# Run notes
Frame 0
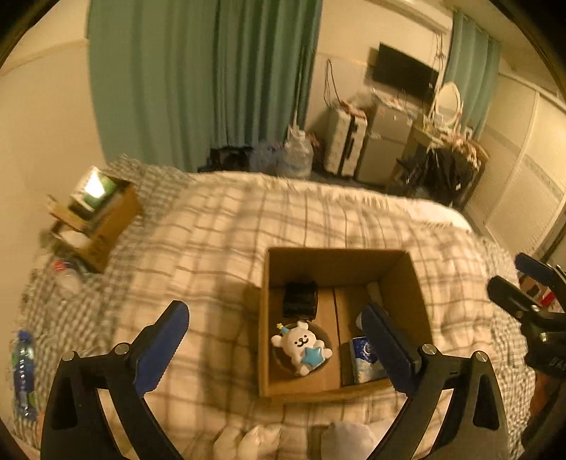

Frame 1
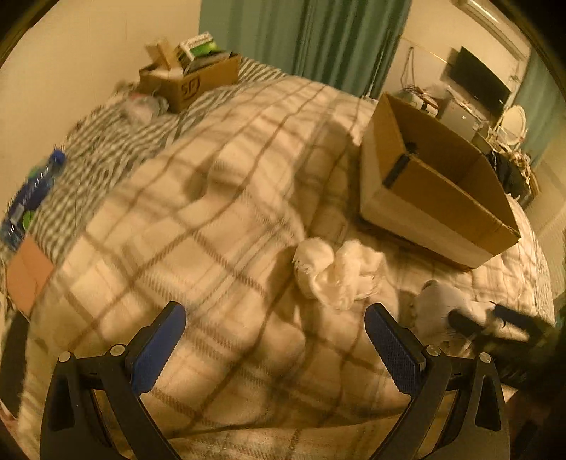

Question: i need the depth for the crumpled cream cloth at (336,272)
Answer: 0.153 meters.

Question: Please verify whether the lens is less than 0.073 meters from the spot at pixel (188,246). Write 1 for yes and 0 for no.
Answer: 0

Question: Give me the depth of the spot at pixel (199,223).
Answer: Approximately 0.144 meters.

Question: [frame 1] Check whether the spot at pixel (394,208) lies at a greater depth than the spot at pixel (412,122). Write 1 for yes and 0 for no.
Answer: 0

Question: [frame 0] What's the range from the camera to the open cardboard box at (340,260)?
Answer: Maybe 0.302 meters.

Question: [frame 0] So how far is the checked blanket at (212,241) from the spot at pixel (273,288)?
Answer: My estimate is 0.135 meters.

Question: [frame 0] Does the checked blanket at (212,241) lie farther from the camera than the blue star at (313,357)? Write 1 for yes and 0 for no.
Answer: 1

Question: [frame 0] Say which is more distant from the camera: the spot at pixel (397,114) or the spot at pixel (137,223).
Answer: My answer is the spot at pixel (397,114).

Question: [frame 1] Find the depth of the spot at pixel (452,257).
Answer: Depth: 0.215 meters.

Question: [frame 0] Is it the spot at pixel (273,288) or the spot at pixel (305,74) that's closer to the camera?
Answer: Looks like the spot at pixel (273,288).

